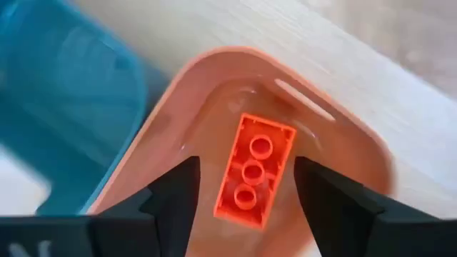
end-effector offset to the orange-red brick at (253,171) (cm) = right: 0.4, down: 1.1, forward: 1.3
